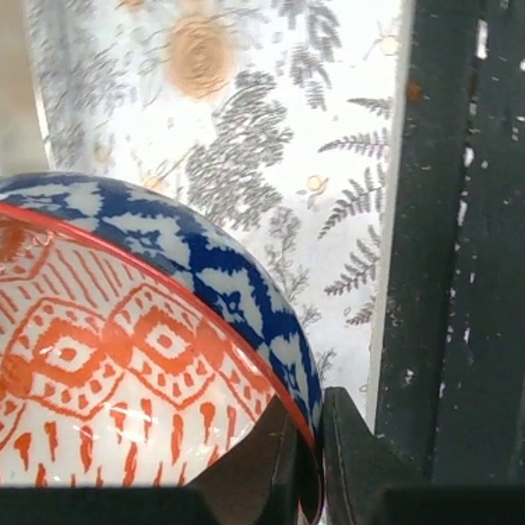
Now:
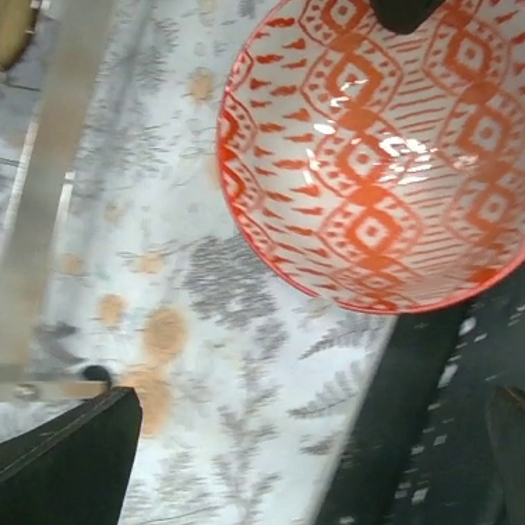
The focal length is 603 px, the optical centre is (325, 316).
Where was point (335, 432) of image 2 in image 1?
[373, 296]
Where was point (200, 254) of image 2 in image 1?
[194, 167]
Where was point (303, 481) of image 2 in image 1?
[358, 349]
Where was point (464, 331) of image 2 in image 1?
[468, 162]
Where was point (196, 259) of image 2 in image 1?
[192, 172]
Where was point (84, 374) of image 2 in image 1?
hidden
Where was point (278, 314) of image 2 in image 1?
[285, 202]
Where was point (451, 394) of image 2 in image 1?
[472, 229]
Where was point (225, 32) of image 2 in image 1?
out of view
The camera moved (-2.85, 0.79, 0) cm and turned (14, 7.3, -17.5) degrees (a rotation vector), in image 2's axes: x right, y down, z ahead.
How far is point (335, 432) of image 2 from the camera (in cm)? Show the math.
Same point in image 1: (373, 296)
Lens distortion: small
Without the rotation = (373, 296) rotated by (-14, -7.3, 17.5) degrees = (278, 447)
Shift in x = 278 - 335 = -57 px
Pixels from centre = 278 - 325 = -47 px
Depth = (focal length · move right - pixels from centre · move ahead) / shift = (603 · (-2.85) - (-47) · 0) / (-57) = (-1718.55 - 0) / (-57) = -1718.55 / (-57) = 30.1 cm
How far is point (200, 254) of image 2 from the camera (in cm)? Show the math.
Same point in image 1: (194, 167)
Lens distortion: small
Without the rotation = (194, 167) rotated by (-14, -7.3, 17.5) degrees = (147, 269)
Shift in x = 147 - 200 = -53 px
Pixels from centre = 147 - 325 = -178 px
Depth = (focal length · move right - pixels from centre · move ahead) / shift = (603 · (-2.85) - (-178) · 0) / (-53) = (-1718.55 - 0) / (-53) = -1718.55 / (-53) = 32.4 cm
